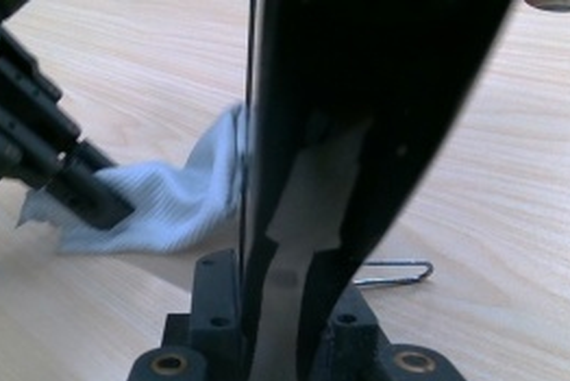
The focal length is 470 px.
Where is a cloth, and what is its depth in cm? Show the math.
Location: (186, 199)
Edge pixels: (131, 166), (166, 251)
Size in the image = √((166 − 131)² + (251 − 166)²) = 92 px
Actual size ≈ 4.6 cm
Depth = focal length × actual size / size in the image = 470 × 4.6 / 92 = 23.5 cm
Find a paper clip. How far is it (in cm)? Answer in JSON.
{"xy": [410, 279], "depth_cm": 21.2}
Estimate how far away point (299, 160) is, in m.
0.049
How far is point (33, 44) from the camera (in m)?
0.451
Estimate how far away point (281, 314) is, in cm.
7.0
